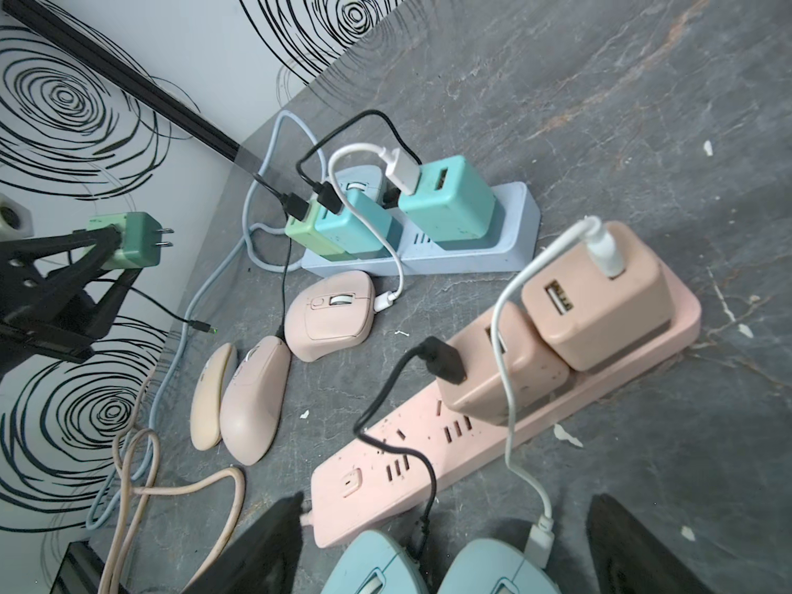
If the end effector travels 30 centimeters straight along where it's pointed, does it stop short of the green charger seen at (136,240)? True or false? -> False.
